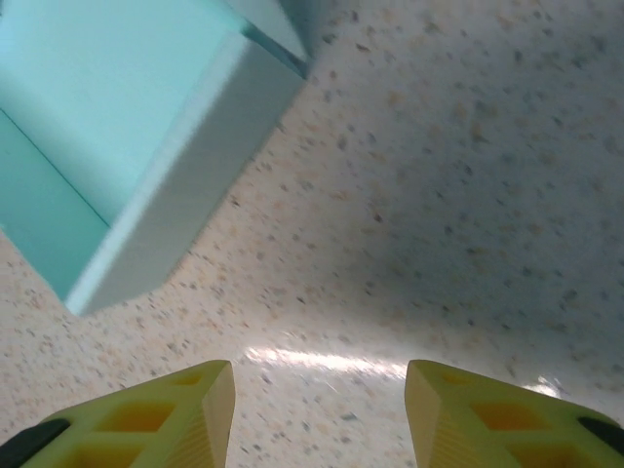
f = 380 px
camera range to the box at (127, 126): 6 inches
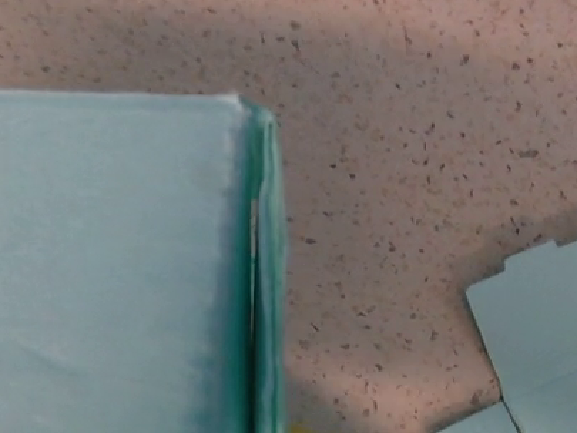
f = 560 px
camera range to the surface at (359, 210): 9 inches
